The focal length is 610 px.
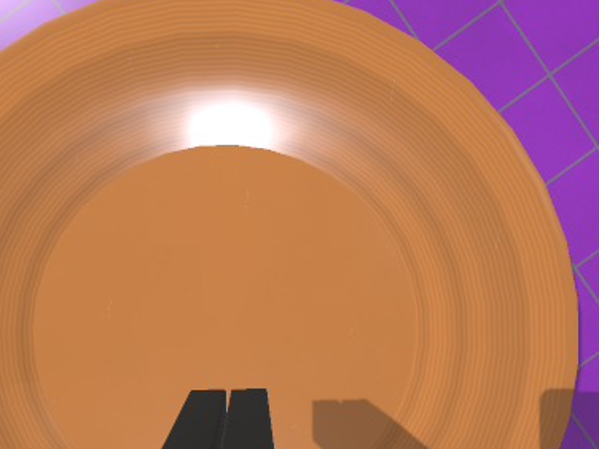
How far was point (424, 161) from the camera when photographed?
0.18 m

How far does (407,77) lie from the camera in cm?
16.9

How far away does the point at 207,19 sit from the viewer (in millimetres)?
163

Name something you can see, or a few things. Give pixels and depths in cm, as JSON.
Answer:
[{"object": "plate", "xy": [215, 263], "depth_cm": 18.4}]

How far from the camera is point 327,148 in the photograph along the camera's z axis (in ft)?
0.59

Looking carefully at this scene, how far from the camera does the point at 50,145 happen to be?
170 millimetres

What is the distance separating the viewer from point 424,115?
6.79 inches

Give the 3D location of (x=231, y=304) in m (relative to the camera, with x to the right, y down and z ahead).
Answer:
(-0.021, 0.024, 0.186)

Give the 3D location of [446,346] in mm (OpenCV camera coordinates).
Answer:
(45, 37, 189)

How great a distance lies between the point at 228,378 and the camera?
0.19m

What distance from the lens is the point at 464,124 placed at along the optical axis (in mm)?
172
